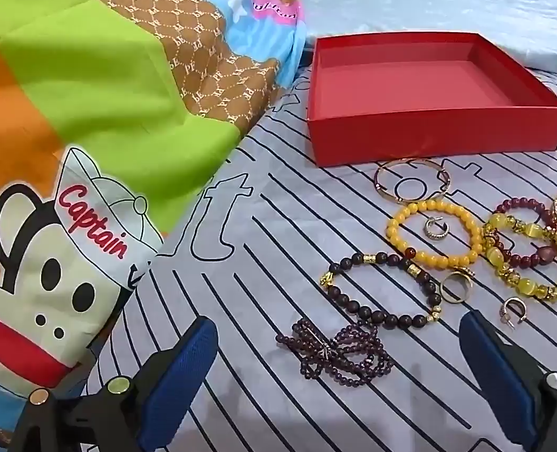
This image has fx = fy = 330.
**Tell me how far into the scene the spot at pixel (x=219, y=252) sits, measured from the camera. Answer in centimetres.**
24.1 cm

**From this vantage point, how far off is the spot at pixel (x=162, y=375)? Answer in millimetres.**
82 mm

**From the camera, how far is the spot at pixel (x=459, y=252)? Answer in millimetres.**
191 mm

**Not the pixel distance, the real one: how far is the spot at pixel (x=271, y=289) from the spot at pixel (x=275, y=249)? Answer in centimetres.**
3.2 cm

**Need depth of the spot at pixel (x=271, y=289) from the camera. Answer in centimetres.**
21.0 cm

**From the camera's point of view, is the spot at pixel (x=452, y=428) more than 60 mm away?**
Yes

